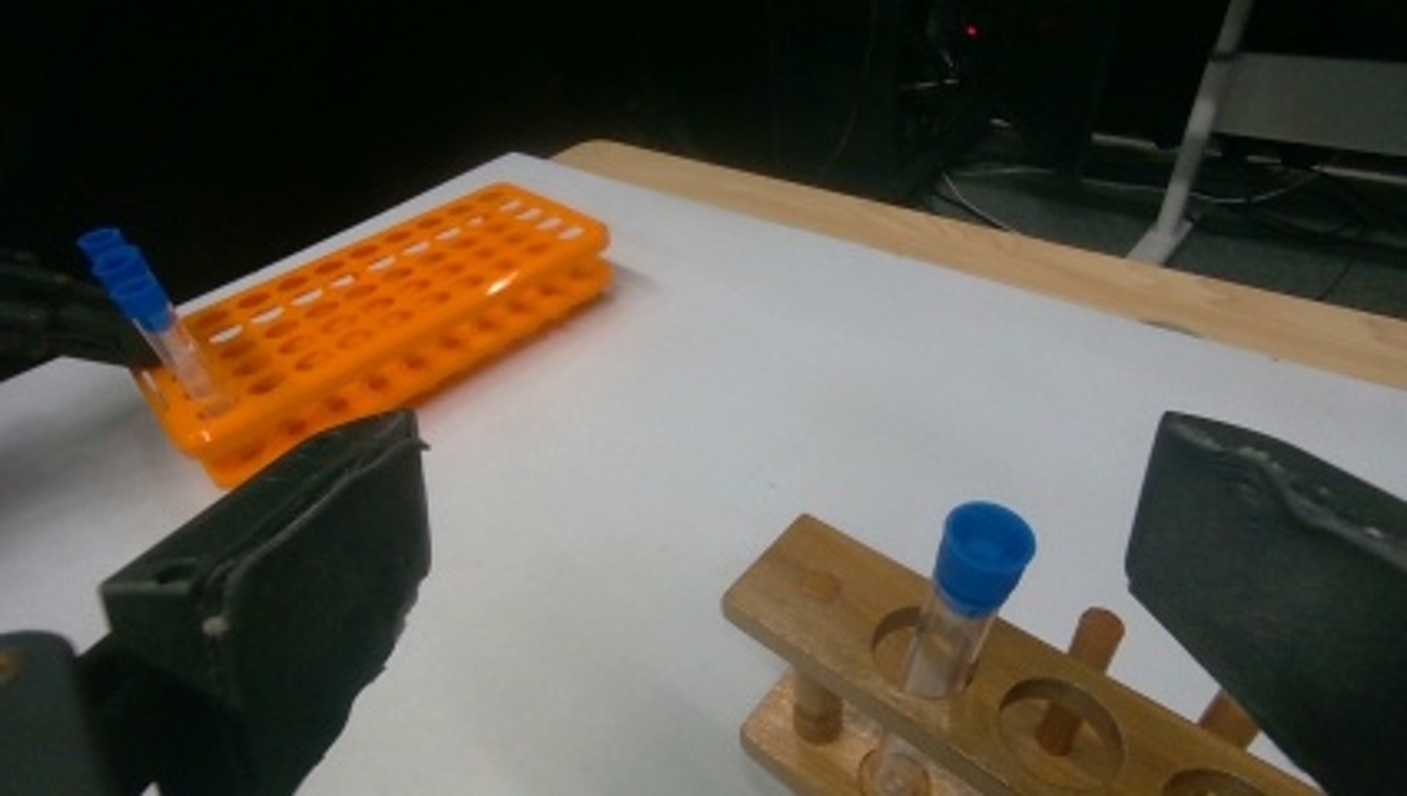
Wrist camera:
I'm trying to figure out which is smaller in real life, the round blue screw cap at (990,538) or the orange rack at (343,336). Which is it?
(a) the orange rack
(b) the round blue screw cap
b
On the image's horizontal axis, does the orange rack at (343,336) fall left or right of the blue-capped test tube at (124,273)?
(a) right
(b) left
a
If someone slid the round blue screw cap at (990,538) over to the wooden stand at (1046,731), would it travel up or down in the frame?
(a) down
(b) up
a
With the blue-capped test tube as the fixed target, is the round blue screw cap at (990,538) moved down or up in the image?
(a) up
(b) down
a
